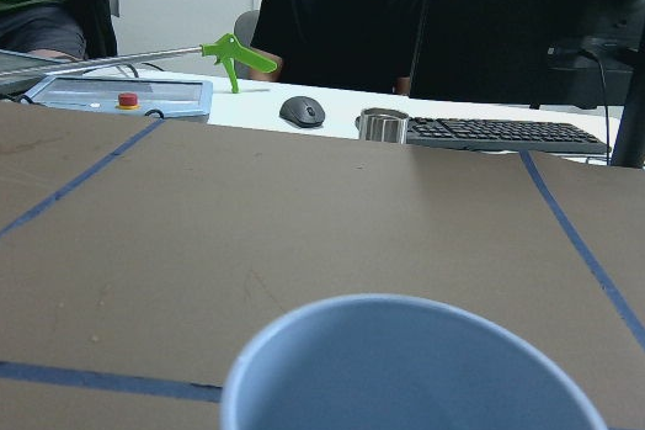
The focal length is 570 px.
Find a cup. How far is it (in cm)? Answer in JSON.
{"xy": [371, 385], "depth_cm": 15.4}
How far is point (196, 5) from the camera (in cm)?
245.3
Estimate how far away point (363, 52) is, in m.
1.46
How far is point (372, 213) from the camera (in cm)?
45.4
